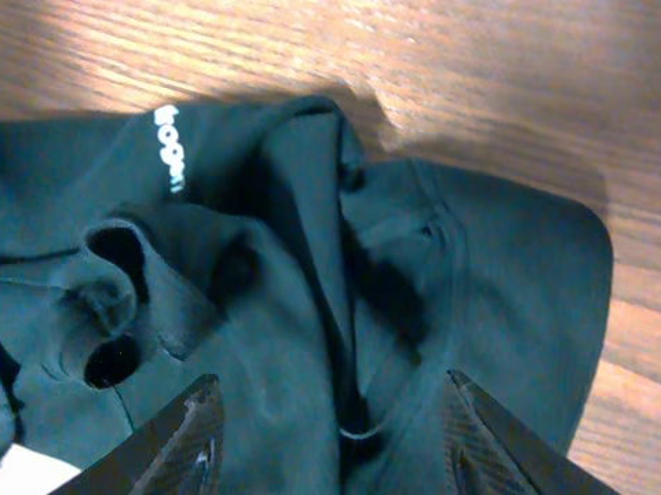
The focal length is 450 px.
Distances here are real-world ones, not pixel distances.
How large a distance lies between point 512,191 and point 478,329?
2.51 inches

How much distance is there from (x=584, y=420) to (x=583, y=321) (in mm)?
47

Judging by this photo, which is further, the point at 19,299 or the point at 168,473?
the point at 19,299

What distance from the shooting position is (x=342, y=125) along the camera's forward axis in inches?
7.30

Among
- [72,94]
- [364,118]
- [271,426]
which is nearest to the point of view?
[271,426]

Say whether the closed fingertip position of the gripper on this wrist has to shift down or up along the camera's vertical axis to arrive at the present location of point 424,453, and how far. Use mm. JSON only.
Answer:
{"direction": "down", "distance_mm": 60}

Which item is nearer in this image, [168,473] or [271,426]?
[168,473]

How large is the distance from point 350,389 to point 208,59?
0.177 metres

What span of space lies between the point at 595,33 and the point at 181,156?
0.194 m

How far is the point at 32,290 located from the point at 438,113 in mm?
218

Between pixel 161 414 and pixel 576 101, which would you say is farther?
pixel 576 101

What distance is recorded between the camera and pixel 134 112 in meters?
0.237

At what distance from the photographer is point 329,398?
17.3cm

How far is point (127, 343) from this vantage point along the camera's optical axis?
184 mm

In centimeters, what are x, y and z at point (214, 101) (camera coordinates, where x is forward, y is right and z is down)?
(22.9, -6.0, -7.6)

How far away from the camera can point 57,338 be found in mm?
177

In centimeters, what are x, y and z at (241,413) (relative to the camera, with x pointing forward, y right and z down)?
(18.1, -3.6, 6.7)

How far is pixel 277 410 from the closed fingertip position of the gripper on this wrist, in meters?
0.090

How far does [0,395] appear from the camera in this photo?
0.230 metres

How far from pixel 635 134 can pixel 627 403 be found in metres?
0.120

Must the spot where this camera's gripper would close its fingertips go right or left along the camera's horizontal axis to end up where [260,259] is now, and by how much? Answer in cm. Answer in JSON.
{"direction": "left", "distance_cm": 2.6}

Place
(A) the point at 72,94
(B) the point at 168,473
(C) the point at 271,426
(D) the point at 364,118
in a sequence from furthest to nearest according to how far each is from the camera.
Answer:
1. (A) the point at 72,94
2. (D) the point at 364,118
3. (C) the point at 271,426
4. (B) the point at 168,473

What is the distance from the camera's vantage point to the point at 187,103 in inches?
9.11

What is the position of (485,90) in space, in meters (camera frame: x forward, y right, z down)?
(0.205, 0.071, -0.073)

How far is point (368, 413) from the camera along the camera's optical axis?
0.640 ft

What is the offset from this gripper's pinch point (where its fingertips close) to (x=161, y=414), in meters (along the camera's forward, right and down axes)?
(-0.020, -0.028, -0.006)

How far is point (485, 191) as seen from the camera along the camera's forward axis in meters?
0.200
